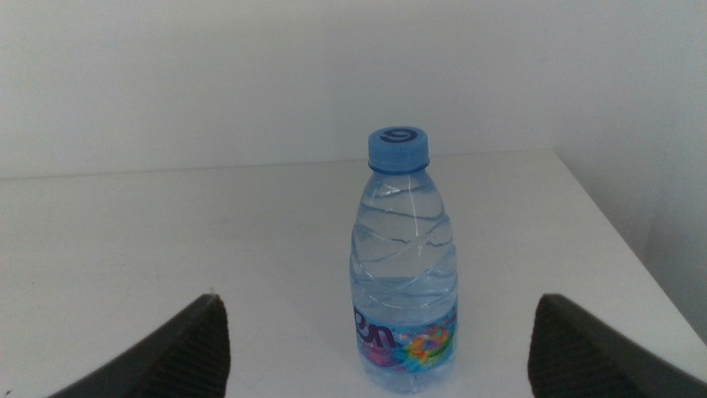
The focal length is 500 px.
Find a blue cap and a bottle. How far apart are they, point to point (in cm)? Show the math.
Blue cap: at (399, 153), depth ≈ 24.7 cm
Bottle: at (403, 252), depth ≈ 26.7 cm
Gap in the image plane ≈ 5.2 cm
Depth gap = 26.7 - 24.7 = 2.0 cm
Total distance = √(gap in the image plane² + depth gap²) = √(5.2² + 2.0²) = 5.6 cm
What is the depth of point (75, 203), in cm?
58.9
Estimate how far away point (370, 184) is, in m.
0.264
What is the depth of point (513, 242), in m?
0.464
